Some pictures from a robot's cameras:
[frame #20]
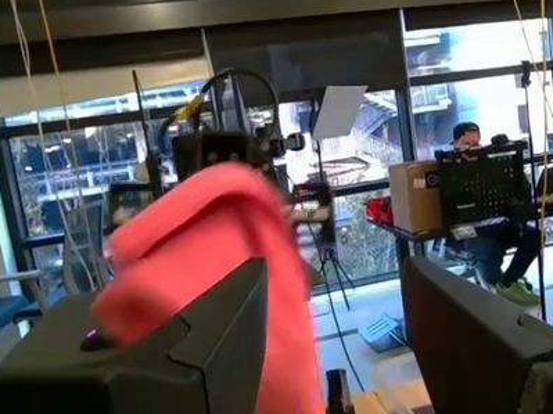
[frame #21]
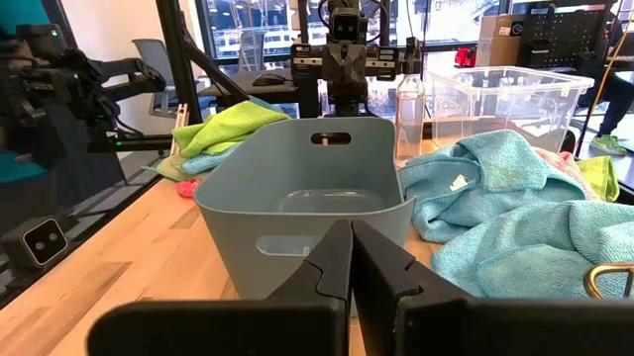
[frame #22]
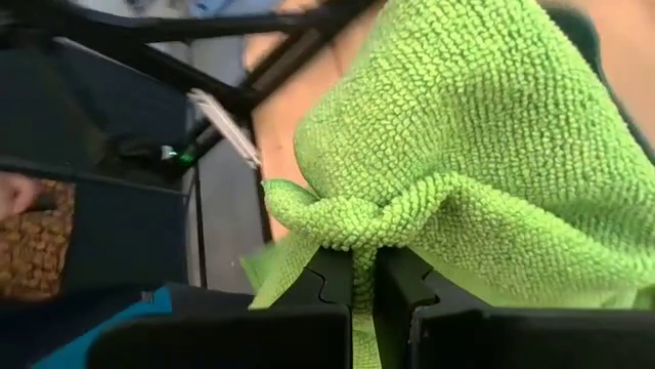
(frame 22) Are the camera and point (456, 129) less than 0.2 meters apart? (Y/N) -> Y.
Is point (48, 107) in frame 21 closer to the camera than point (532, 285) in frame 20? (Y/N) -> Y.
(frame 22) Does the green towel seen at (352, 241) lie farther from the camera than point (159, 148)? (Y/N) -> N.
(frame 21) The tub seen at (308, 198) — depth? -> 0.50 meters.
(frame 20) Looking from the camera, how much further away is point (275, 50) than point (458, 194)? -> 1.22 meters.
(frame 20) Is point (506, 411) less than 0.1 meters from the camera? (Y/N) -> Y.
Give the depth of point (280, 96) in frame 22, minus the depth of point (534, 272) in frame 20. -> -2.52 meters.
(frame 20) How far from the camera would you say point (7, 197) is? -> 3.34 meters.
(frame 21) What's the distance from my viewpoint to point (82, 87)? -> 0.72 meters.
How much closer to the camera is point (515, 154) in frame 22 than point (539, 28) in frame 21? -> 1.92 meters.
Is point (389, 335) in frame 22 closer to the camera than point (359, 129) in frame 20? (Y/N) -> Y.
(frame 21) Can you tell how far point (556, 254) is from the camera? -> 0.28 meters.
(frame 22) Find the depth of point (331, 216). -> 0.09 meters.
